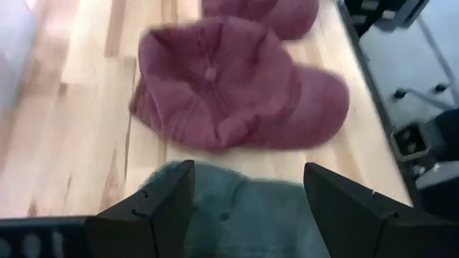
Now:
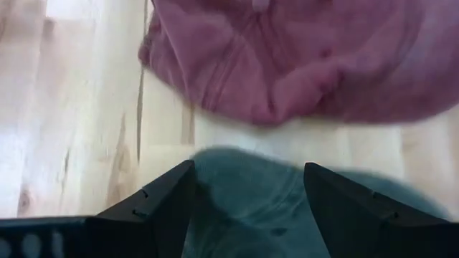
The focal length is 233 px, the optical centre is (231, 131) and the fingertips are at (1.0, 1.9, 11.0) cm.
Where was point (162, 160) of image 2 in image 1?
[143, 177]
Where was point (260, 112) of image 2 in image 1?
[211, 141]
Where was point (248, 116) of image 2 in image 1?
[203, 144]
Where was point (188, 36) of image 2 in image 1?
[164, 94]
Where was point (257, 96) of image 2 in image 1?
[208, 131]
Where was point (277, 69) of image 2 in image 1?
[222, 115]
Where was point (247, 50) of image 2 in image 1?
[202, 104]
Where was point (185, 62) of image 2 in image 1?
[162, 110]
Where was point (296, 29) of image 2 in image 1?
[234, 92]
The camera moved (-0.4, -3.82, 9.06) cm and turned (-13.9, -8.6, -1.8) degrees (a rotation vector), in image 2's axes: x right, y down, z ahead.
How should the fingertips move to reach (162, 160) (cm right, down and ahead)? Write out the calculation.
In image 1: (143, 177)
Lens distortion: small
Without the rotation = (143, 177) rotated by (13.9, 8.6, 1.8) degrees = (182, 117)
Disparity in y = 117 - 160 = -43 px
Pixels from centre = 117 - 131 = -14 px
Depth = (focal length * move down - pixels from centre * move ahead) / disparity = (233 * (-3.82) - (-14) * 9.06) / (-43) = (-890.06 - (-126.84)) / (-43) = -763.22 / (-43) = 17.7 cm
Right of the camera = (x - centre x) * depth / focal length = (162 - 231) * 17.7 / 233 = -5.2 cm
Down from the camera = (y - centre y) * depth / focal length = (160 - 131) * 17.7 / 233 = 2.2 cm
Offset = (right, down, depth) - fingertips = (-5.2, 2.2, 17.7) - (1.0, 1.9, 11.0) = (-6.2, 0.3, 6.7) cm
Between the fingers? no
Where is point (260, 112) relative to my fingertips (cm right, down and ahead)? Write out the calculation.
In image 1: (211, 141)
Lens distortion: small
Without the rotation = (211, 141) rotated by (13.9, 8.6, 1.8) degrees = (247, 84)
Disparity in y = 84 - 112 = -28 px
Pixels from centre = 84 - 131 = -47 px
Depth = (focal length * move down - pixels from centre * move ahead) / disparity = (233 * (-3.82) - (-47) * 9.06) / (-28) = (-890.06 - (-425.82)) / (-28) = -464.24 / (-28) = 16.6 cm
Right of the camera = (x - centre x) * depth / focal length = (260 - 231) * 16.6 / 233 = 2.1 cm
Down from the camera = (y - centre y) * depth / focal length = (112 - 131) * 16.6 / 233 = -1.4 cm
Offset = (right, down, depth) - fingertips = (2.1, -1.4, 16.6) - (1.0, 1.9, 11.0) = (1.1, -3.3, 5.6) cm
Between the fingers? no
